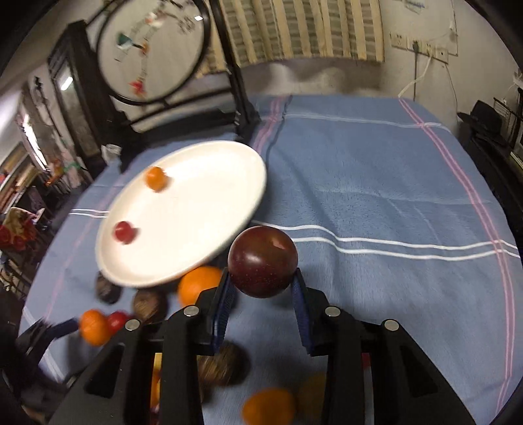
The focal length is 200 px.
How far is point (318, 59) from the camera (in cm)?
69.2
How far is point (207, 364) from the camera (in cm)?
11.6
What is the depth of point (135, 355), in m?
0.05
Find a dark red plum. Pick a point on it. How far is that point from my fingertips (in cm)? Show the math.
Where the fingertips would meet: pixel (264, 277), depth ≈ 12.9 cm
Dark red plum: pixel (263, 261), depth ≈ 9.9 cm
Forward = object depth − fingertip depth = 9.9 − 12.9 = -3.0 cm
Right of the fingertips ≈ -0.1 cm
Down from the fingertips ≈ -1.7 cm
Distance = √(forward² + right² + down²) = √((-3.0)² + (-0.1)² + (-1.7)²) = 3.4 cm
